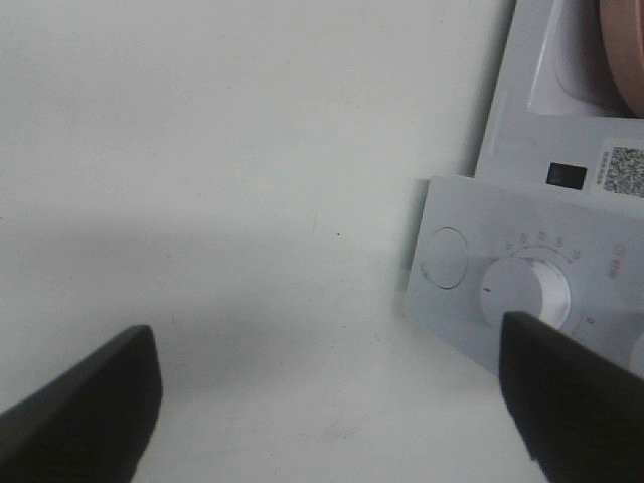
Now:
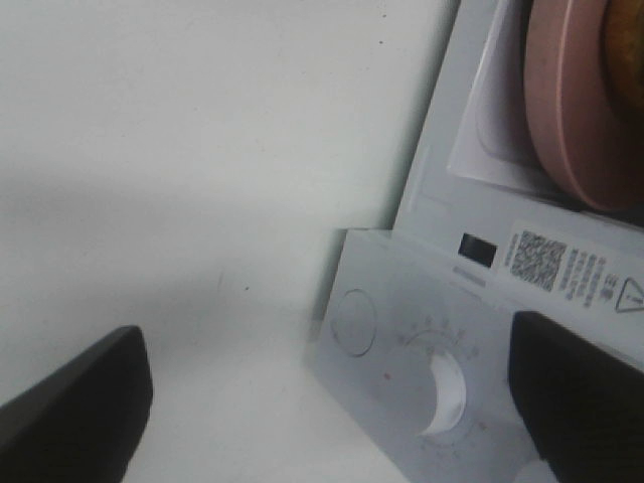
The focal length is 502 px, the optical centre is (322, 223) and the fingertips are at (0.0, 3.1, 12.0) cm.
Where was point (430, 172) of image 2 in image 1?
[509, 114]
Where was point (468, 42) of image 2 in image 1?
out of view
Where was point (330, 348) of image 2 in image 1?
[421, 286]
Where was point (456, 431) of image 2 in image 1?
[563, 330]
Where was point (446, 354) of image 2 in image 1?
[546, 262]
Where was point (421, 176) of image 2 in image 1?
[500, 121]
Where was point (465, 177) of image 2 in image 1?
[546, 114]
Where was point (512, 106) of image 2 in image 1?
[587, 44]
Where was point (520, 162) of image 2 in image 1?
[598, 102]
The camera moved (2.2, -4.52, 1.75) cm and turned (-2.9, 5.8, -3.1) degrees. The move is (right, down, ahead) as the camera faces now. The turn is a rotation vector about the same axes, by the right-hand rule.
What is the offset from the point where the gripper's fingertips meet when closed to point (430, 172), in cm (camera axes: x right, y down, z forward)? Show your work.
Match in image 1: (509, 114)
Lens distortion: small
Corrected for the turn = (509, 114) rotated by (2.9, -5.8, 3.1) degrees = (461, 100)
Parallax in y = 100 - 172 = -72 px
Pixels from centre = 100 - 223 = -123 px
Depth = (focal length * move down - pixels from centre * move ahead) / parallax = (502 * (-4.52) - (-123) * 1.75) / (-72) = (-2269.04 - (-215.25)) / (-72) = -2053.79 / (-72) = 28.5 cm
Right of the camera = (x - centre x) * depth / focal length = (430 - 322) * 28.5 / 502 = 6.1 cm
Down from the camera = (y - centre y) * depth / focal length = (172 - 223) * 28.5 / 502 = -2.9 cm
Offset = (right, down, depth) - fingertips = (6.1, -2.9, 28.5) - (0.0, 3.1, 12.0) = (6.1, -6.0, 16.5) cm
Between the fingers? no
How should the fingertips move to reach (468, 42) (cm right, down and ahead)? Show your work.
Match in image 1: out of view, so can't triangulate
Depth by eye ≈ 28.1 cm
Right of the camera ≈ 8.1 cm
Down from the camera ≈ -10.0 cm
Offset = (right, down, depth) - fingertips = (8.1, -10.0, 28.1) - (0.0, 3.1, 12.0) = (8.1, -13.1, 16.1) cm
Between the fingers? no
